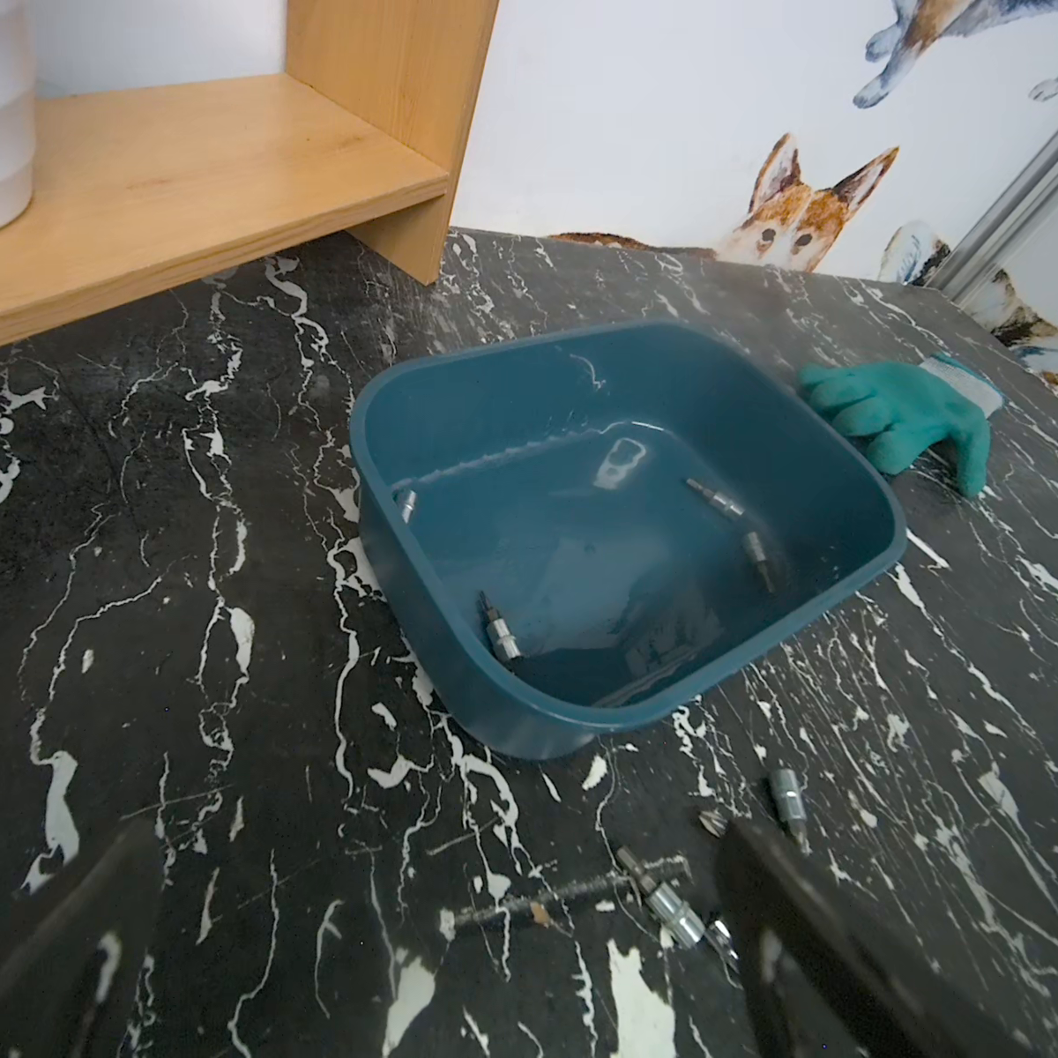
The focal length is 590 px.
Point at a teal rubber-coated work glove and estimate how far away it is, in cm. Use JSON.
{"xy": [905, 406], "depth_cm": 44.3}
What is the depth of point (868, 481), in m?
0.29
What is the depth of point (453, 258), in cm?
45.3
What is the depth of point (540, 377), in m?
0.31
